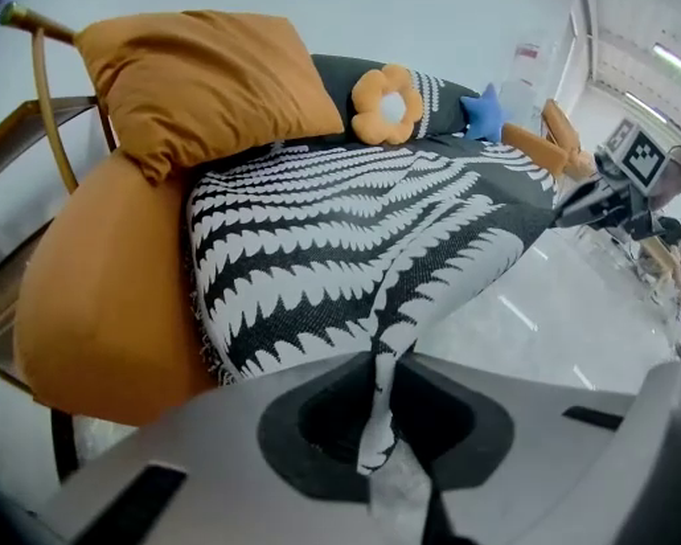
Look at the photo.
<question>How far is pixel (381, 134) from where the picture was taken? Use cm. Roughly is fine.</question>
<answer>Approx. 57 cm.</answer>
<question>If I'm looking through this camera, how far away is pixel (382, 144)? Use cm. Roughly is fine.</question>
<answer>Approx. 58 cm.</answer>
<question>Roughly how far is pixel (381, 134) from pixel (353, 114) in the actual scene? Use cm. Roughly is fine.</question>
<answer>Approx. 11 cm.</answer>
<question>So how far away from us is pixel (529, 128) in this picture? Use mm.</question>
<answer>Approx. 835 mm.</answer>
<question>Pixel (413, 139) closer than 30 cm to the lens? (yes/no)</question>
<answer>No.</answer>
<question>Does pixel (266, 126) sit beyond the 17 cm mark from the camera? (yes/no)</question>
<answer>Yes.</answer>
